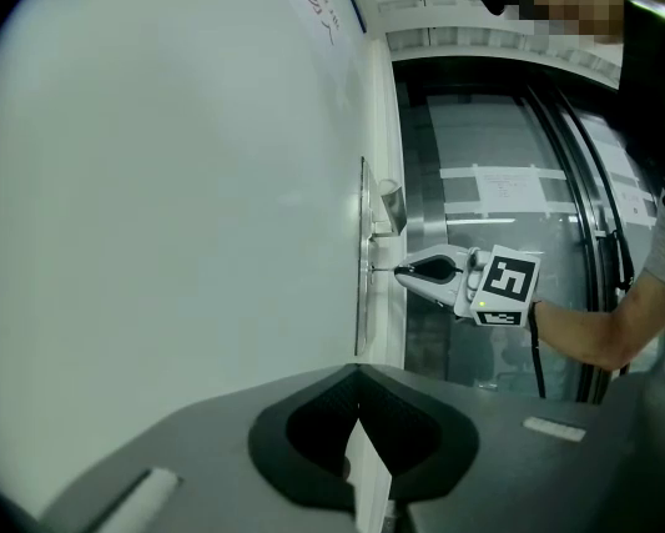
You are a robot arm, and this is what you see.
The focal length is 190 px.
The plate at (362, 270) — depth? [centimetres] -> approximately 28.1 cm
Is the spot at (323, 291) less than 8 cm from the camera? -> no
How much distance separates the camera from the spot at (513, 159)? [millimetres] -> approximately 567 mm
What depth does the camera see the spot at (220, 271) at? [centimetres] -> approximately 8.6 cm
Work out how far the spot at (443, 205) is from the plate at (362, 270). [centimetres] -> approximately 64.3 cm
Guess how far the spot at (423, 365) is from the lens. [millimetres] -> approximately 623 mm
